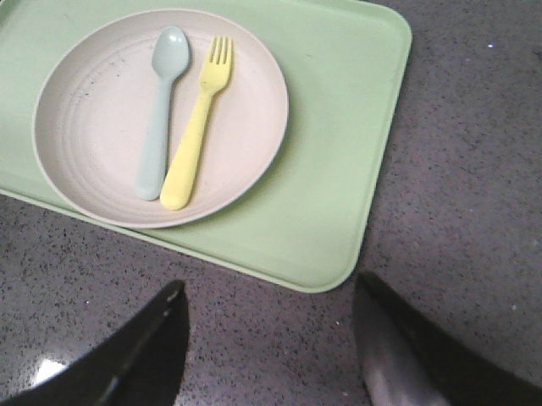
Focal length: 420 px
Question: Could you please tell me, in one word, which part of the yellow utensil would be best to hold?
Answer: Handle.

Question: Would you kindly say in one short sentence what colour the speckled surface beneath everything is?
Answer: The speckled surface is dark grey.

Question: At what distance from the camera does the fork at (198, 118) appear in centimetres? Leave out the unit.
Answer: 34.1

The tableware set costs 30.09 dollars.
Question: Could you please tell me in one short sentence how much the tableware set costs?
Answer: The tableware set costs 30.09 dollars.

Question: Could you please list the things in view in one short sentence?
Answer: There is a spoon, a fork, a plate and a tray.

